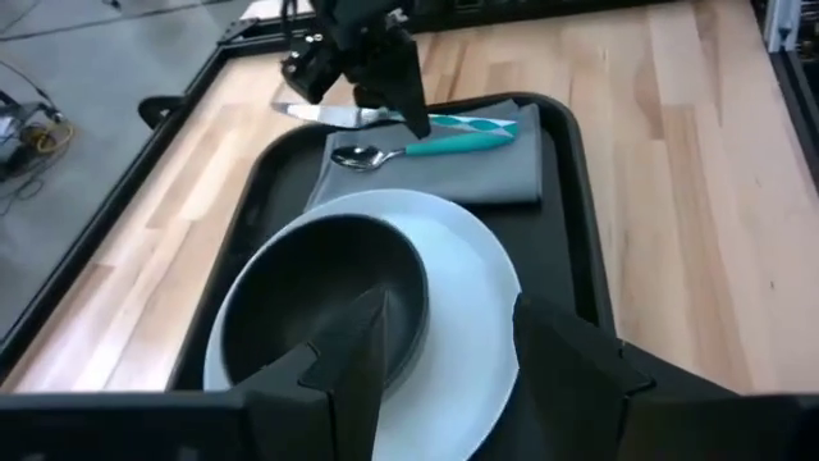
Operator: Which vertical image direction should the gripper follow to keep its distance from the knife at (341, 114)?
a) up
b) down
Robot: b
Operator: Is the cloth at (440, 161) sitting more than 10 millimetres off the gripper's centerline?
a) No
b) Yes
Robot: b
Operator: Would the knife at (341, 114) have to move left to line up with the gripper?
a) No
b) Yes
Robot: a
